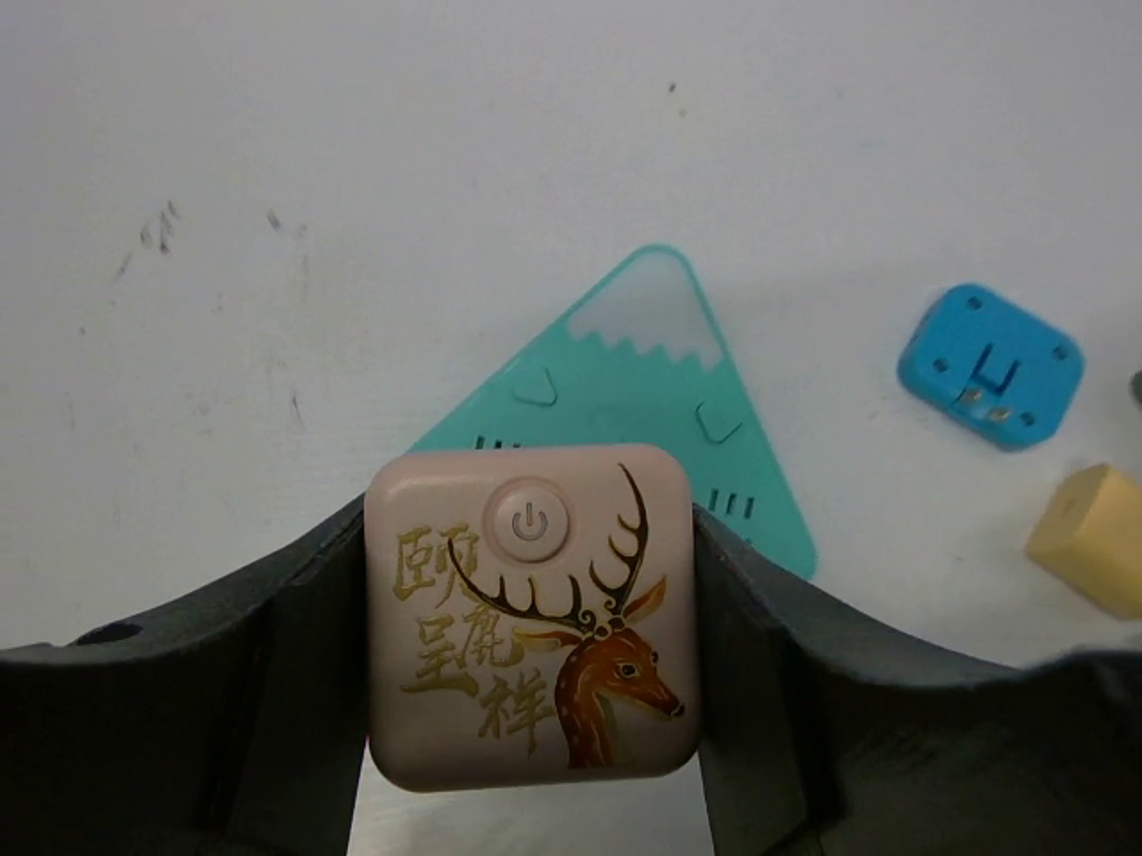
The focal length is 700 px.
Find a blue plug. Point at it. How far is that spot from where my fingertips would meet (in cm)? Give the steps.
Where the fingertips would meet: pixel (540, 515), depth ≈ 14.9 cm
Blue plug: pixel (989, 364), depth ≈ 28.6 cm
Forward = object depth - fingertip depth = 28.6 - 14.9 = 13.7 cm
Right of the fingertips ≈ 18.0 cm
Down from the fingertips ≈ -4.6 cm
Total distance = √(forward² + right² + down²) = √(13.7² + 18.0² + (-4.6)²) = 23.1 cm
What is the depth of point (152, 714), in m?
0.062
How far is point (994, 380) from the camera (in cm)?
28.4
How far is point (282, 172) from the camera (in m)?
0.315
